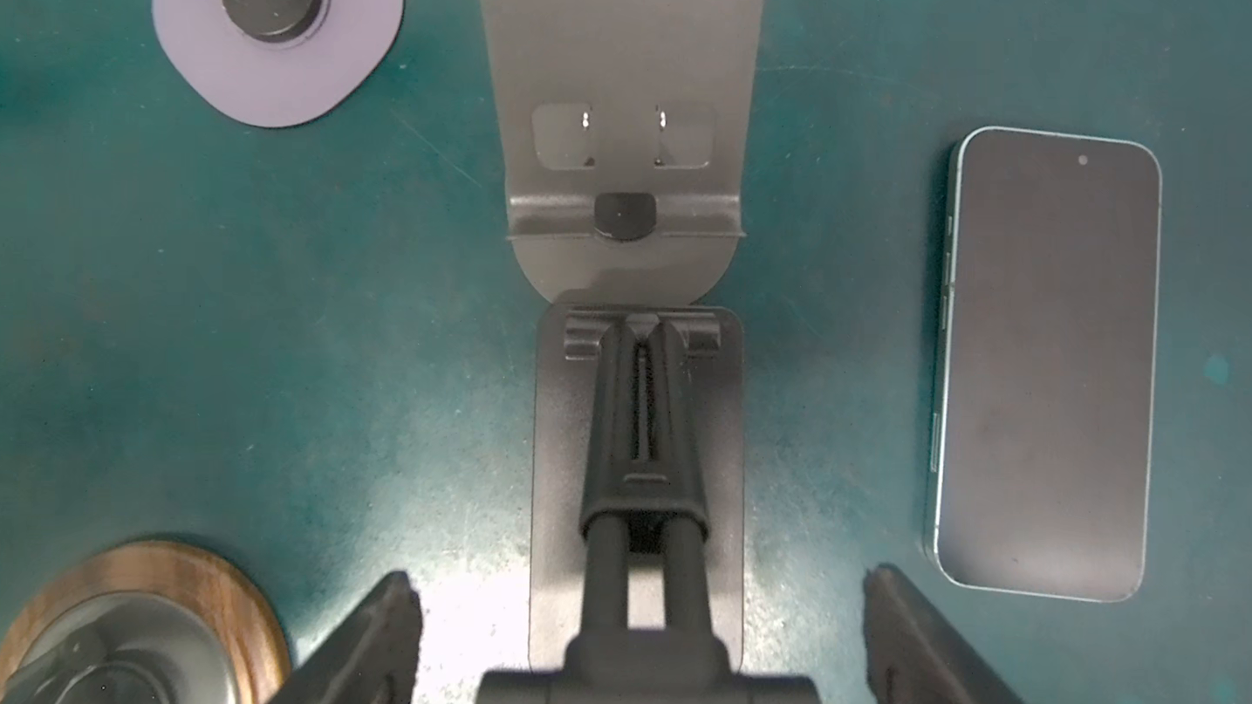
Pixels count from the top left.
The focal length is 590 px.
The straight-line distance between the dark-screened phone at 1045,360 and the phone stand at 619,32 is 18.6 centimetres.
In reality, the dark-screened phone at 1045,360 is 7.7 centimetres wide.
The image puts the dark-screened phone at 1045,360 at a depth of 20.6 centimetres.
